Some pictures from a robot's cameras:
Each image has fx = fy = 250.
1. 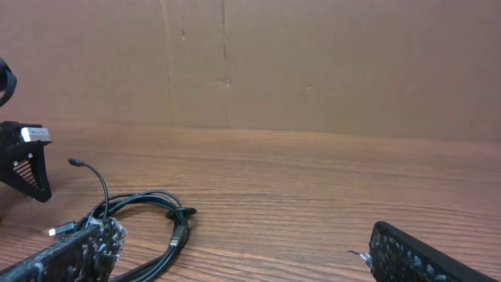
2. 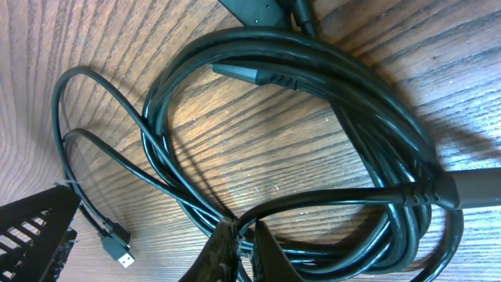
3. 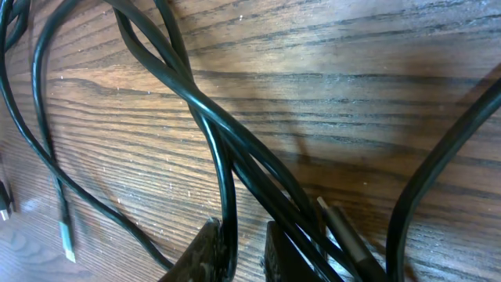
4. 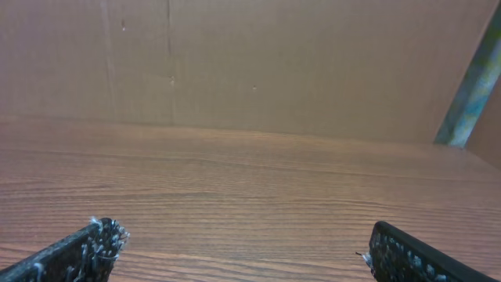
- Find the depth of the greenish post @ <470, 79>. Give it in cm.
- 57.5 cm
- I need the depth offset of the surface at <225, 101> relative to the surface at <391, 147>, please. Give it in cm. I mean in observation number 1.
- 8.9 cm
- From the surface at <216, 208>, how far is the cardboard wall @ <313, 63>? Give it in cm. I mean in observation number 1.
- 36.9 cm
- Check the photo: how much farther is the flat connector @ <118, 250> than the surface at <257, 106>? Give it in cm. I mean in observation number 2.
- 14.6 cm
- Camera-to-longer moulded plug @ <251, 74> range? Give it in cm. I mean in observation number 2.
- 9.6 cm
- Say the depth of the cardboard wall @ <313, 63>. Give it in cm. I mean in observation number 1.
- 54.9 cm
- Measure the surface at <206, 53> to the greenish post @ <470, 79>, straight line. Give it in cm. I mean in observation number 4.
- 60.2 cm
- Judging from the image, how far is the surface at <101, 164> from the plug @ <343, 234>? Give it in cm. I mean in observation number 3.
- 15.4 cm
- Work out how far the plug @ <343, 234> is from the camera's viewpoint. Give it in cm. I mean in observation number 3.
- 8.3 cm
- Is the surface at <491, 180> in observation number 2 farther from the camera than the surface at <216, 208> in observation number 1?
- No
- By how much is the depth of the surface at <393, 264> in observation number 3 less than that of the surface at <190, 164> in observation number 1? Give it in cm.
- 40.5 cm
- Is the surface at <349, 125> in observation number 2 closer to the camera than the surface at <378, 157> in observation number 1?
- Yes
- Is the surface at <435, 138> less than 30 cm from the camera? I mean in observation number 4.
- No
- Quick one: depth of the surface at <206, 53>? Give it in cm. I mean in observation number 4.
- 56.2 cm
